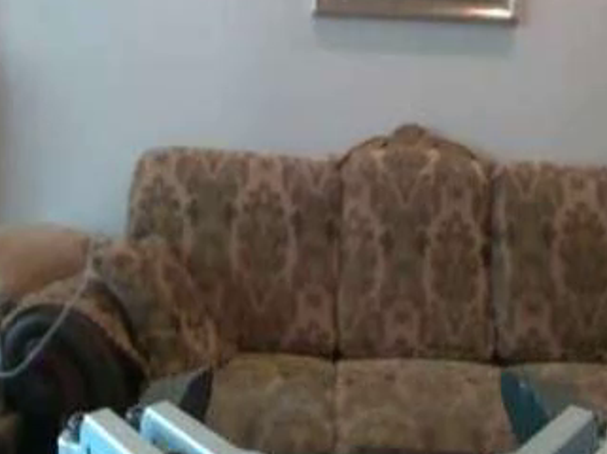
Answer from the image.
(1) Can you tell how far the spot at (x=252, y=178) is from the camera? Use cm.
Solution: Maybe 211.6 cm.
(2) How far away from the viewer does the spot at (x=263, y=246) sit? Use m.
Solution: Around 2.081 m.
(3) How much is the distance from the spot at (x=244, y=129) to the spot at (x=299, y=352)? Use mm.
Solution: approx 721 mm
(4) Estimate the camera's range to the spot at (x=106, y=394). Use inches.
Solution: I'd say 61.7 in.
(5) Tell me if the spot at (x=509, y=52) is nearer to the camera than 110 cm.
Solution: No
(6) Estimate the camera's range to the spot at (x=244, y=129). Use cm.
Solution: It's 238.7 cm away.
